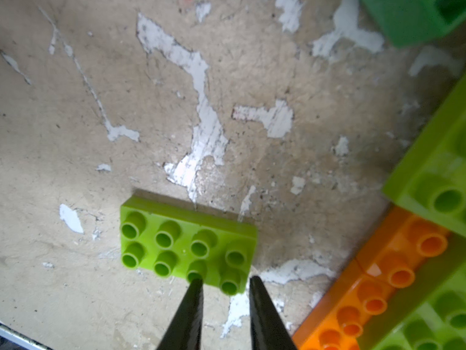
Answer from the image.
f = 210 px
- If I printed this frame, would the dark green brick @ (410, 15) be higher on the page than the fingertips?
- Yes.
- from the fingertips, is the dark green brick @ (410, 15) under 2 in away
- No.
